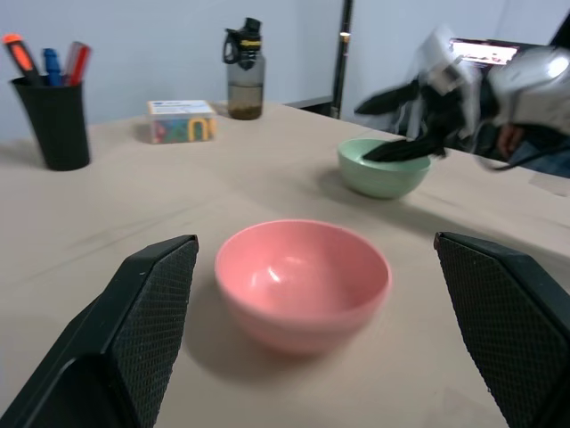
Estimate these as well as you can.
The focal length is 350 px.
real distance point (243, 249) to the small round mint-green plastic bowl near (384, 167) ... 0.23 metres
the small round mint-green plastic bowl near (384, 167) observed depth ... 0.44 metres
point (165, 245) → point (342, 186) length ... 0.44 metres
